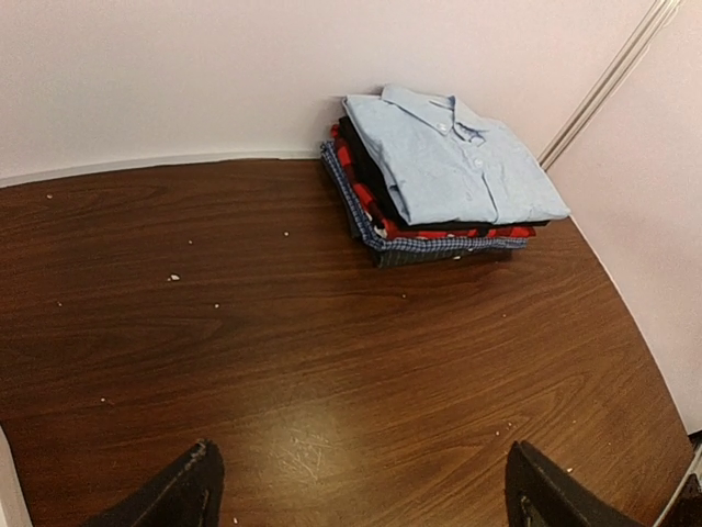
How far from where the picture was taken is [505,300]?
1.577ft

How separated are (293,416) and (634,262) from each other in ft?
2.345

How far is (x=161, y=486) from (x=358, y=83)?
0.508 meters

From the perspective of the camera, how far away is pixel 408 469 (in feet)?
1.028

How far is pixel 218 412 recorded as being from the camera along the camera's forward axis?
0.949 feet

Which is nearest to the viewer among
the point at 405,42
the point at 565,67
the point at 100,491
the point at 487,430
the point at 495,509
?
the point at 100,491

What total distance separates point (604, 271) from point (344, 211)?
0.543 metres

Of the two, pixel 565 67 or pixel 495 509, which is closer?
pixel 495 509

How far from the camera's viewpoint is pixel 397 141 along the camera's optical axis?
0.393 m

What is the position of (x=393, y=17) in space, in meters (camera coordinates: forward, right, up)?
(0.390, 0.042, 0.326)

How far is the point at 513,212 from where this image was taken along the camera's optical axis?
40.6cm

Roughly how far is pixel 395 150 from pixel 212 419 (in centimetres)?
32.2

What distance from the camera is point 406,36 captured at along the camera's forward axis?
0.421 m

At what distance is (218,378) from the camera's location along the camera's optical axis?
12.04 inches

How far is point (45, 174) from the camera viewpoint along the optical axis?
34.9cm

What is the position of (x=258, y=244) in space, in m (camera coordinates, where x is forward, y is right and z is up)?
(0.400, -0.114, 0.034)

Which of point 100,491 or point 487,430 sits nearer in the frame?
point 100,491
